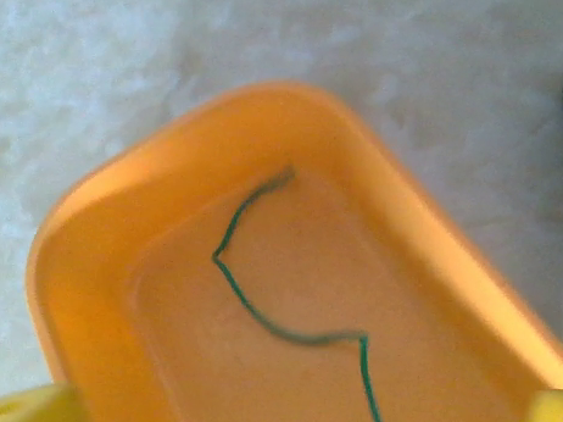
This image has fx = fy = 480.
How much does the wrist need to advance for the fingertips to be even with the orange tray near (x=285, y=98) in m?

0.161 m

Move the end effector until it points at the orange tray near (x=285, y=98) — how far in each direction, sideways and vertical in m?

Left 0.009 m, up 0.032 m

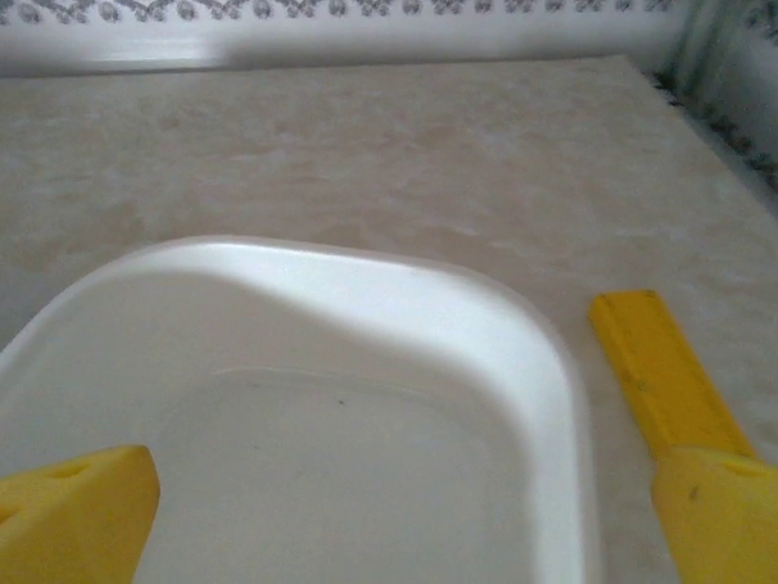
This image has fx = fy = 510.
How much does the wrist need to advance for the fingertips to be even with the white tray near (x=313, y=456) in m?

0.072 m

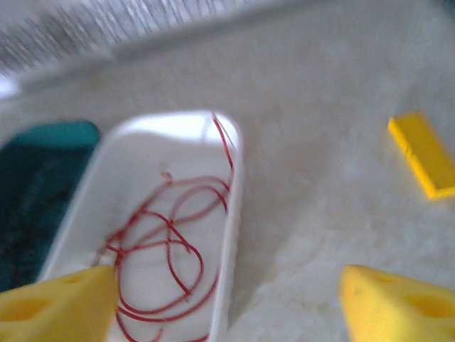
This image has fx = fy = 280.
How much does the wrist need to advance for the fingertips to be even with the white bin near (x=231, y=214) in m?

0.150 m

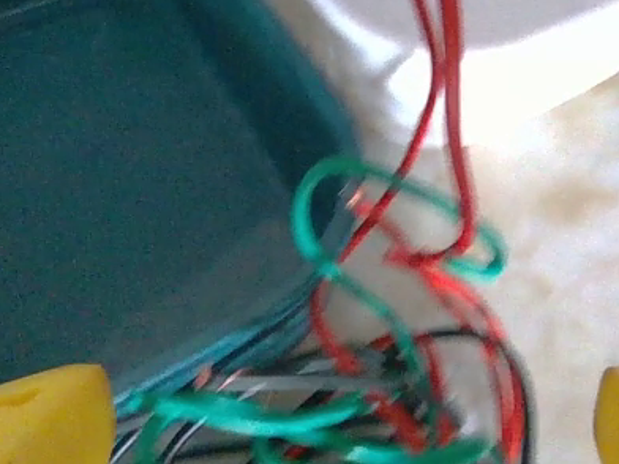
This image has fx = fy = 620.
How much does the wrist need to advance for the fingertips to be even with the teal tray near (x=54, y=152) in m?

0.139 m

